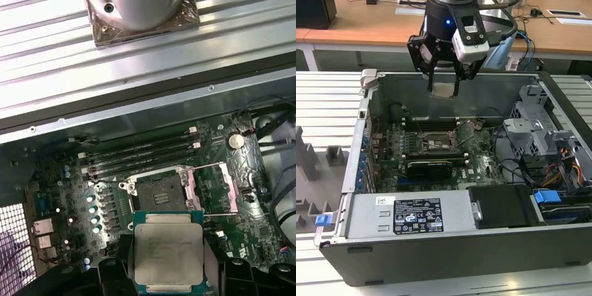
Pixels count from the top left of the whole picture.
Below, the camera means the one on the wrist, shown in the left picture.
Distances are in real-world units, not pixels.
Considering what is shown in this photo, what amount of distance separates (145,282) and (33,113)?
14.3 cm

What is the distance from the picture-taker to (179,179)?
0.321 m

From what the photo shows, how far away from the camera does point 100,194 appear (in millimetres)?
327

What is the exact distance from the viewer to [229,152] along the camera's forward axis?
32.4 cm

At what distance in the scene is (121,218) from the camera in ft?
1.059

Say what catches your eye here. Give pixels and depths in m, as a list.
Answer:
- cpu cover [216,187]: 0.321 m

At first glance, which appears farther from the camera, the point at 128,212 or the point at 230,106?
the point at 128,212

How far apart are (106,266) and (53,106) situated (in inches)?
4.94

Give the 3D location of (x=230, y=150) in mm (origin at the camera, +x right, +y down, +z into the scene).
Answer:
(110, 3, 324)

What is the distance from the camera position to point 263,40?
0.354 metres

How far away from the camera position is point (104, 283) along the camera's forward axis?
96 mm

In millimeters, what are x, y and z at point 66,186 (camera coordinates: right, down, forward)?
(-110, 53, 331)

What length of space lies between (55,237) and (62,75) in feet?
0.761

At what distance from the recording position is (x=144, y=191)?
32.2cm

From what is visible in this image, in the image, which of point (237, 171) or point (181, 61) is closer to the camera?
point (237, 171)

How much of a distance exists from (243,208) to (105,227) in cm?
18.5

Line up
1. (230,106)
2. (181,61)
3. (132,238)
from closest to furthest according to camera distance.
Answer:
1. (132,238)
2. (230,106)
3. (181,61)

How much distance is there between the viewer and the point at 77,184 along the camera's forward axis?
0.330m
